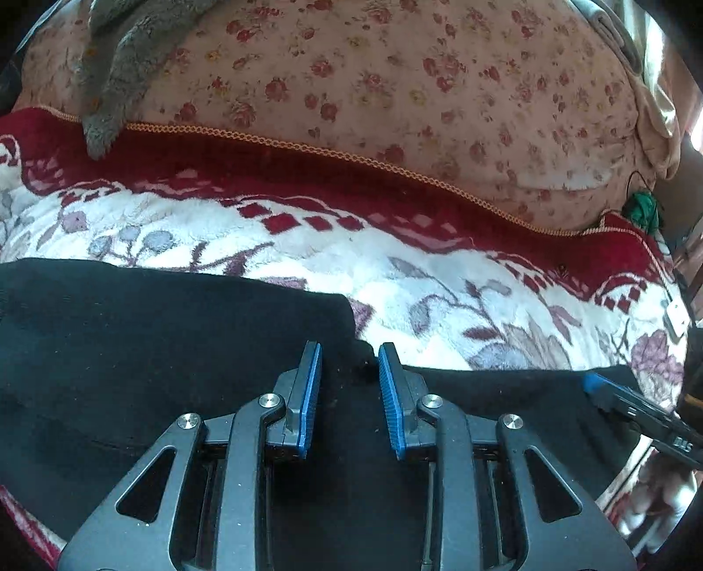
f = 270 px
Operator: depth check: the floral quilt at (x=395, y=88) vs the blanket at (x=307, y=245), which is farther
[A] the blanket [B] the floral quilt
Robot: B
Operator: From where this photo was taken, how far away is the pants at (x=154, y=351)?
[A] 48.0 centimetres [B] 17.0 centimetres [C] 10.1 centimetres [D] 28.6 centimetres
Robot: C
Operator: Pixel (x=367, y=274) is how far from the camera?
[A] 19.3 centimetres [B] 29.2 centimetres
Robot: A
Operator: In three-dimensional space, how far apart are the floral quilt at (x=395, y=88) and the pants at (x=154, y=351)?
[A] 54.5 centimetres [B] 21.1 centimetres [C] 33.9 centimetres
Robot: C
